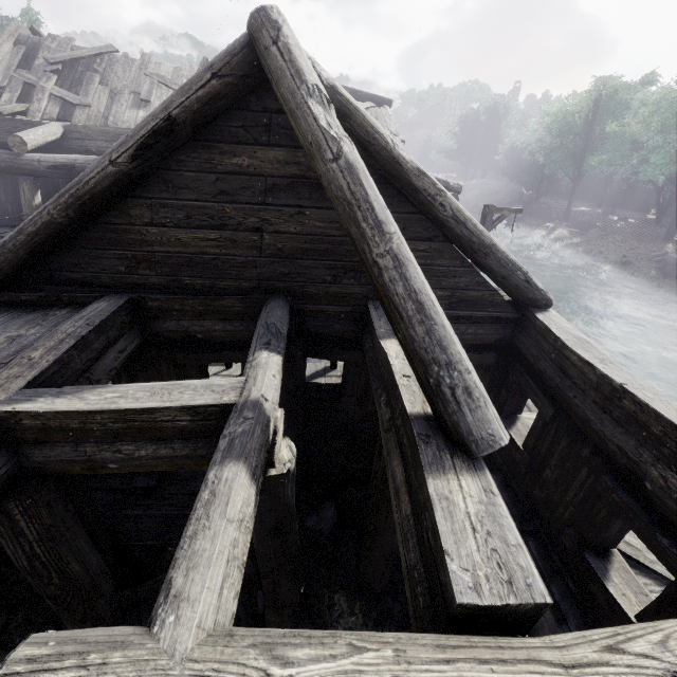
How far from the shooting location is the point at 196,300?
4.99 metres

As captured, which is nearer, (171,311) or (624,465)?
(624,465)

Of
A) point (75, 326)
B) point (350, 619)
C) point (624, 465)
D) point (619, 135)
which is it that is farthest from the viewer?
point (619, 135)

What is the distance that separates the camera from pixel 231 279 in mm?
5059

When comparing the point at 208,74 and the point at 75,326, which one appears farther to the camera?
the point at 75,326

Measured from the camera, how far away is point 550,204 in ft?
140

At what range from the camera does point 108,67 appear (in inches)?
487

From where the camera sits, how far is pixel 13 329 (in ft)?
14.0

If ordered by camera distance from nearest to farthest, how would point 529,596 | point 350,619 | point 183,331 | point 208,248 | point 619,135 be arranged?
point 529,596, point 208,248, point 183,331, point 350,619, point 619,135

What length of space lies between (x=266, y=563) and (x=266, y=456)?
241 cm

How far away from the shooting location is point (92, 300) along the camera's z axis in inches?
195

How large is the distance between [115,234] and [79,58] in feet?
42.1

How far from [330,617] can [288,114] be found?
7341 millimetres

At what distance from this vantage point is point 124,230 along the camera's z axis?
4.68 m

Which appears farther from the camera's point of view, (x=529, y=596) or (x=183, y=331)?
(x=183, y=331)

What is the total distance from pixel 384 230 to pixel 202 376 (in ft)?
14.7

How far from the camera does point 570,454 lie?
461 cm

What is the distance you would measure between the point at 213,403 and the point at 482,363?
4863mm

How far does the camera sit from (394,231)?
290 centimetres

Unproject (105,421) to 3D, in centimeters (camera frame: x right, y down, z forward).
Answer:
(-198, 70, 287)

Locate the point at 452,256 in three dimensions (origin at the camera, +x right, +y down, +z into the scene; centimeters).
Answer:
(169, -122, 503)

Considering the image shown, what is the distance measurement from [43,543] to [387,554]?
14.4ft

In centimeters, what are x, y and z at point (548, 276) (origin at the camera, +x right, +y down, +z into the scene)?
(1527, -450, 2461)
